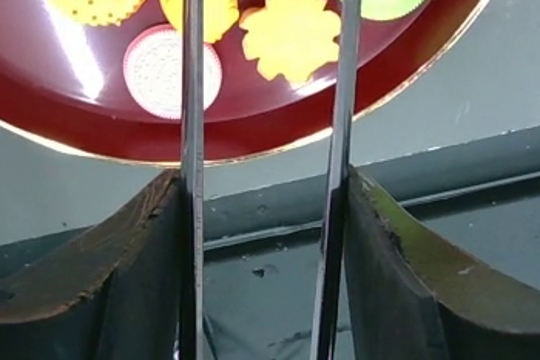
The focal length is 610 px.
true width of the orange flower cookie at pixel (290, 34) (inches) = 1.5
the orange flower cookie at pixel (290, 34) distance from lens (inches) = 10.3
